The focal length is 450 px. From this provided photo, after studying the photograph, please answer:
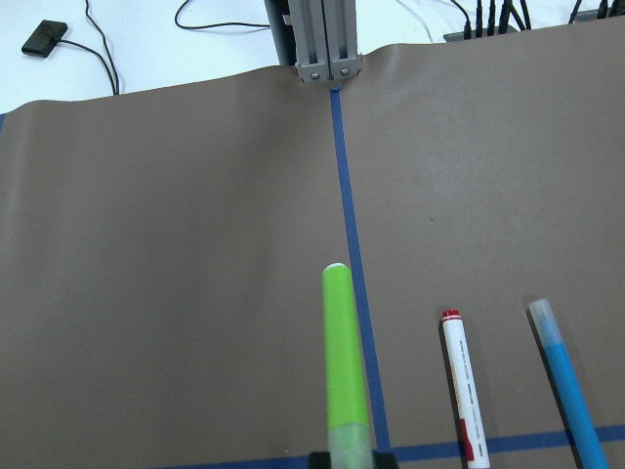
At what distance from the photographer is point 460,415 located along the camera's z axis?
13.20 inches

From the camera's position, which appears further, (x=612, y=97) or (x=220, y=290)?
(x=612, y=97)

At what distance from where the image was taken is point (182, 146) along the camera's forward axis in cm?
49.1

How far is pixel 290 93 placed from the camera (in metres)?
0.503

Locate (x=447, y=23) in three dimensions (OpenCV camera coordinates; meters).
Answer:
(0.201, -0.310, 0.669)

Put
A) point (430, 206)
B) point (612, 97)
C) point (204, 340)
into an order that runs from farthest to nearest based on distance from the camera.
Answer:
point (612, 97) > point (430, 206) > point (204, 340)

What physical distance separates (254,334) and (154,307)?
9.9 cm

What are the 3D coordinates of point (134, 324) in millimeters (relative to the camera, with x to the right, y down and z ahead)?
(-161, 83, 407)

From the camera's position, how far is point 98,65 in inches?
28.49

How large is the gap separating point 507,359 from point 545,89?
0.284 meters

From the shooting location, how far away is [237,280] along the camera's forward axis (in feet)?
1.358

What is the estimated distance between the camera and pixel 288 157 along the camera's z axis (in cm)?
46.7

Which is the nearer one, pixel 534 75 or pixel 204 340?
pixel 204 340

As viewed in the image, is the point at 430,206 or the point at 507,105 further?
the point at 507,105

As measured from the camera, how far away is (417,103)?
477mm

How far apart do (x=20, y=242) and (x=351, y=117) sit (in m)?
0.367

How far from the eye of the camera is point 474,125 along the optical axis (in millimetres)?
456

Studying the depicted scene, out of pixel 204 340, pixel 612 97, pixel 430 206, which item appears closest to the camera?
pixel 204 340

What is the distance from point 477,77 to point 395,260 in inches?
9.07

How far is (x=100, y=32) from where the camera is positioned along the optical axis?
2.491 feet

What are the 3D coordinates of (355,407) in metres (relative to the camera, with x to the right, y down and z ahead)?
(0.014, 0.058, 0.149)

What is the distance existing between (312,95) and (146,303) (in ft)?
0.912

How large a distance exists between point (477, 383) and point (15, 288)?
0.432 m
